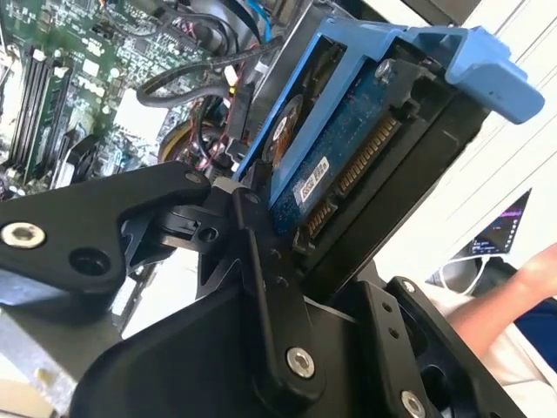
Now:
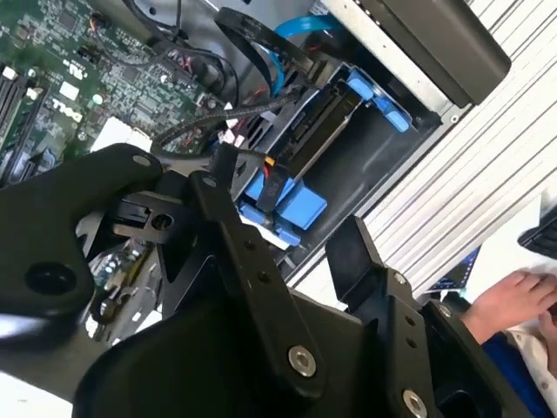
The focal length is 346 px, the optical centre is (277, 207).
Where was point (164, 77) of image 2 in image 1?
[171, 45]
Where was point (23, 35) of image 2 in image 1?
[47, 19]
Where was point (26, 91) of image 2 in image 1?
[54, 71]
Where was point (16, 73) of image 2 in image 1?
[44, 55]
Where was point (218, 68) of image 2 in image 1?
[221, 32]
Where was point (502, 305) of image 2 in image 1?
[554, 269]
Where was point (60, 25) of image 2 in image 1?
[76, 6]
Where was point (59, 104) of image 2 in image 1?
[84, 81]
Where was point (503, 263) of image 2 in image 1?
[554, 224]
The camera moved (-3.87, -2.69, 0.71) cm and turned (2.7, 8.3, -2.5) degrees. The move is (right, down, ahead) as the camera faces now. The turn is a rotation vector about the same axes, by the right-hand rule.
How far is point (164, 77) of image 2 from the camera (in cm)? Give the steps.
Same point in image 1: (171, 45)
Lens distortion: small
With the camera's turn undone = (171, 45) rotated by (-2.7, -8.3, 2.5) degrees = (124, 51)
Parallax in x = 124 − 164 = -40 px
Pixels from centre = 124 − 277 = -153 px
Depth = (focal length × move right − pixels from centre × move ahead) ÷ parallax = (346 × (-3.87) − (-153) × 0.71) ÷ (-40) = (-1339.02 − (-108.63)) ÷ (-40) = -1230.39 ÷ (-40) = 30.8 cm
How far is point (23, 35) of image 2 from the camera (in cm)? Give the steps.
Same point in image 1: (47, 19)
Lens distortion: small
With the camera's turn undone = (47, 19) rotated by (-2.7, -8.3, 2.5) degrees = (-16, 8)
Parallax in x = -16 − 23 = -39 px
Pixels from centre = -16 − 277 = -293 px
Depth = (focal length × move right − pixels from centre × move ahead) ÷ parallax = (346 × (-3.87) − (-293) × 0.71) ÷ (-39) = (-1339.02 − (-208.03)) ÷ (-39) = -1130.99 ÷ (-39) = 29.0 cm
